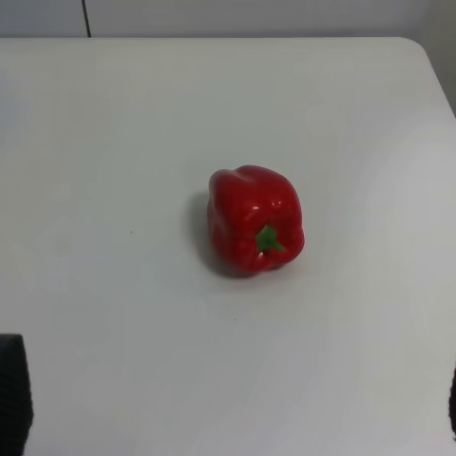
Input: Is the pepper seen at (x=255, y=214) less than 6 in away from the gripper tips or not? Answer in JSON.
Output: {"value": false}
